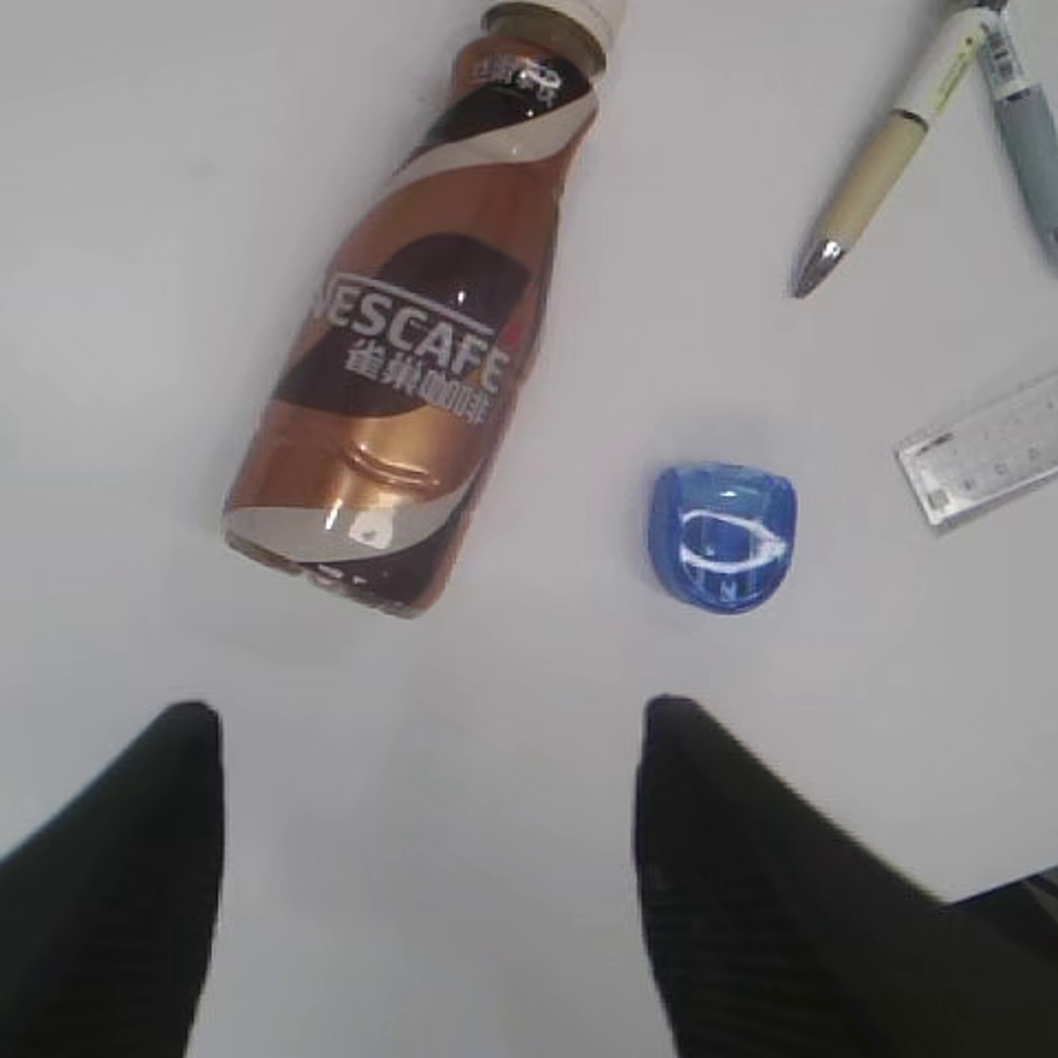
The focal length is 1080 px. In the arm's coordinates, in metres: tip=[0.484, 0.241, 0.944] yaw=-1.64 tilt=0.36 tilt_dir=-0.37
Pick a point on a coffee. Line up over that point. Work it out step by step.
Coffee: at (422, 364)
Spot straight below the gripper: (361, 614)
Gap right in the image ≈ 0.013 m
Gap up in the image ≈ 0.057 m
Image right, in the arm's axes = (cos(yaw), sin(yaw)) = (cos(-1.64), sin(-1.64)) = (-0.069, -0.998)
Image up, in the arm's axes = (-sin(yaw), cos(yaw)) = (0.998, -0.069)
Move = gap right * image right + gap up * image up = 0.013 * (-0.069, -0.998) + 0.057 * (0.998, -0.069) = (0.056, -0.017) m
New position = tip + move = (0.484, 0.241) + (0.056, -0.017) = (0.540, 0.224) m
Distance to move = sqrt(0.056^2 + (-0.017)^2) = 0.059 m
Lined up before moving (within 0.02 m)? 0.059 >= 0.02, so no
